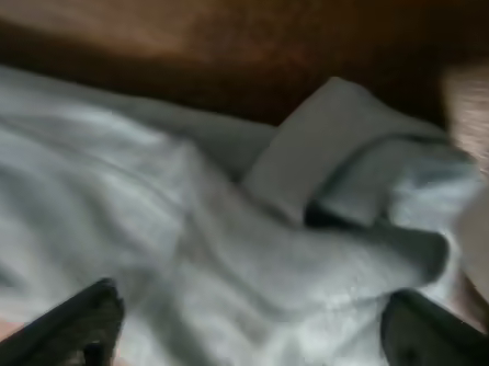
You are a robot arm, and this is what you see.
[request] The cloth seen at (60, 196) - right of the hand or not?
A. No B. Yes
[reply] A.
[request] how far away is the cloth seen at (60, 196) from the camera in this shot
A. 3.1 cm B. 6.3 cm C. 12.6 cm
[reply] C.
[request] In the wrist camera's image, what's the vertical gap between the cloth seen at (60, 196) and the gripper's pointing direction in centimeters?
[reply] Up 0.9 cm
